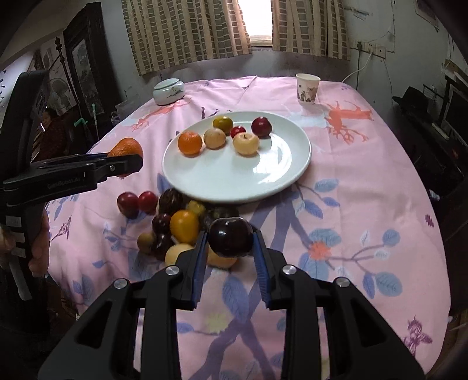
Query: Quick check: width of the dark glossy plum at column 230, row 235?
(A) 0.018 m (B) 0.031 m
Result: B
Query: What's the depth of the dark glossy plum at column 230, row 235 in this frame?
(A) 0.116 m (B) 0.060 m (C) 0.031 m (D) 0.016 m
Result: A
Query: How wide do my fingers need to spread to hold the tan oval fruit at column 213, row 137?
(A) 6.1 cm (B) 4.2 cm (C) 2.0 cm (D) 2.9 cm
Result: B
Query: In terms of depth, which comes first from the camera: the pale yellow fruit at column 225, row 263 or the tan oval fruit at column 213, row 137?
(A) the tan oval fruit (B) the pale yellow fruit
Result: B
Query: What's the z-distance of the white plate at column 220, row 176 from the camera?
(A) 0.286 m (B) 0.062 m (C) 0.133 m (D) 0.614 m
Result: A
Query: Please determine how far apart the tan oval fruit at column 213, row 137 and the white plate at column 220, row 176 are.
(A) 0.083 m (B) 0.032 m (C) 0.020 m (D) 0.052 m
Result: A
